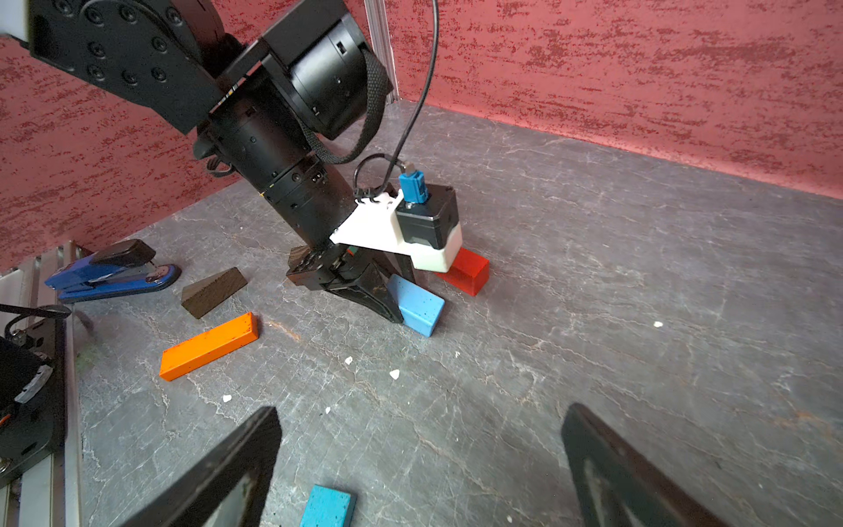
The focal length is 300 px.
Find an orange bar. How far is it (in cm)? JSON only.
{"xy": [200, 350], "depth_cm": 30.0}
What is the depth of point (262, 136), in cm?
19.9
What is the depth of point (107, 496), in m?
0.234
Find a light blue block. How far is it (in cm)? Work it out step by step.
Position in the image: (419, 304)
Edges: (404, 318), (420, 287)
Span in pixels = sqrt((420 - 404)^2 + (318 - 287)^2) = 35 px
Real span: about 3.2 cm
Depth = focal length * real span / span in pixels = 300 * 3.2 / 35 = 27.4 cm
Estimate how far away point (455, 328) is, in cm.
29.2
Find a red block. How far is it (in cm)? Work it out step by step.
Position in the image: (466, 275)
Edges: (455, 286), (474, 253)
Span in pixels = sqrt((474 - 455)^2 + (286 - 253)^2) = 38 px
Real span: about 3.9 cm
Depth = focal length * real span / span in pixels = 300 * 3.9 / 38 = 30.8 cm
